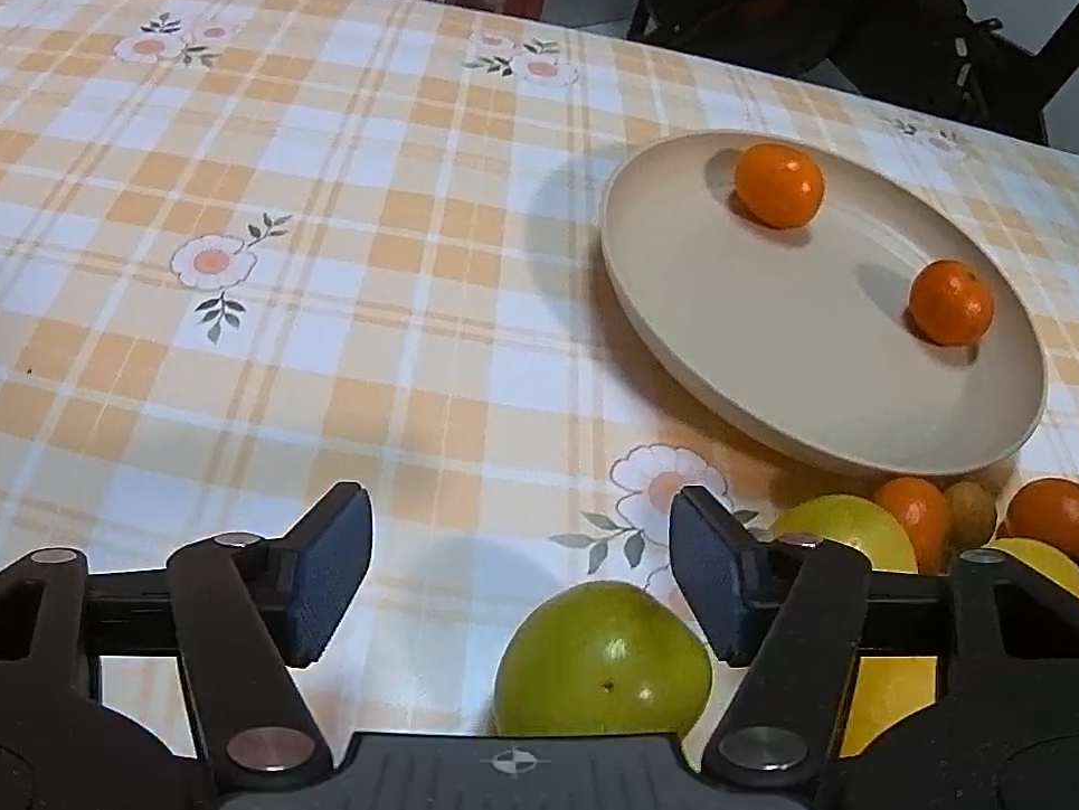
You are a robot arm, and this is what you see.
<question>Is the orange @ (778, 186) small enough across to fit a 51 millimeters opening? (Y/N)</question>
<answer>Y</answer>
